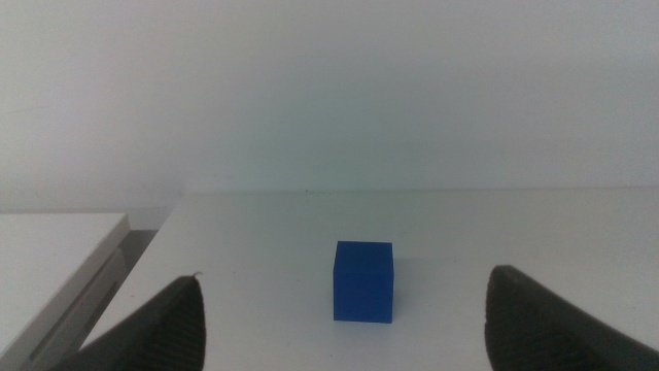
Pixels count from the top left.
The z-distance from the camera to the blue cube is 38.3 cm.
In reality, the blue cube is 5.0 cm wide.
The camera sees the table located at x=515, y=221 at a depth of 56.4 cm.
